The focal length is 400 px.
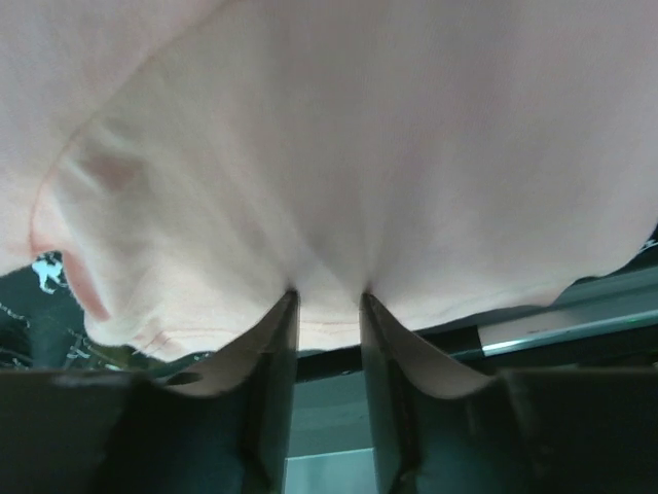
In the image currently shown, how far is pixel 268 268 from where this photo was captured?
0.453ft

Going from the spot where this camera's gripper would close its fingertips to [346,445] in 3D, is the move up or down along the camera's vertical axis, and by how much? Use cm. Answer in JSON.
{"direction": "down", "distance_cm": 12.1}

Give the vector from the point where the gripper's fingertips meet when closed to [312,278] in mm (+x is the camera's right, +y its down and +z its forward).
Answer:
(-6, -10, -6)

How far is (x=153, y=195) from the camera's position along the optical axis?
0.11 meters

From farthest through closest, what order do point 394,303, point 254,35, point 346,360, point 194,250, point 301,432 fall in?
1. point 301,432
2. point 346,360
3. point 394,303
4. point 194,250
5. point 254,35

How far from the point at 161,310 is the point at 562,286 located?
0.15 metres

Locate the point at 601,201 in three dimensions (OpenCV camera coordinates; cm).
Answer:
(7.8, -1.5, 11.6)

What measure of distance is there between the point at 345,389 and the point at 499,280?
0.366 feet

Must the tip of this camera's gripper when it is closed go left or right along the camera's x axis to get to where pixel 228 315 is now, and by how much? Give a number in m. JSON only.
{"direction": "left", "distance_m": 0.039}

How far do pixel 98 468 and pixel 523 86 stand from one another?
3.96 inches

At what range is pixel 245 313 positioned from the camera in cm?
15.7

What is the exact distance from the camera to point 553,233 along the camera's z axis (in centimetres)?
12.7

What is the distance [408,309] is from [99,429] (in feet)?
0.44

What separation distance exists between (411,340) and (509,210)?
52 mm

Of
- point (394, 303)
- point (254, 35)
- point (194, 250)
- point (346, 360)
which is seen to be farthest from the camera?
point (346, 360)

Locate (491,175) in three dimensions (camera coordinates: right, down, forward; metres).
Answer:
(0.043, -0.021, 0.110)

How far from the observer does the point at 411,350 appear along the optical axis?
0.09 metres

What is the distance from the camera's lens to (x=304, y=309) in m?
0.16

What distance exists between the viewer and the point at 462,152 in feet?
0.34

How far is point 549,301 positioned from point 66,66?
0.18 m

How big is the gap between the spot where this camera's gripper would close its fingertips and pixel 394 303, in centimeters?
2.5

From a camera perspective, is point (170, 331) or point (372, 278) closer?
point (372, 278)

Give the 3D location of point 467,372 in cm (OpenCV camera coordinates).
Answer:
(2.6, 2.4, 7.8)

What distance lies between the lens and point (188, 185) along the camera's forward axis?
0.364 ft

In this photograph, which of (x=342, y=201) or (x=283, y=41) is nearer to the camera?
(x=283, y=41)

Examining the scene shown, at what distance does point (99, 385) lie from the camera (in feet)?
0.11

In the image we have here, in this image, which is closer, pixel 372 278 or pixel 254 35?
pixel 254 35
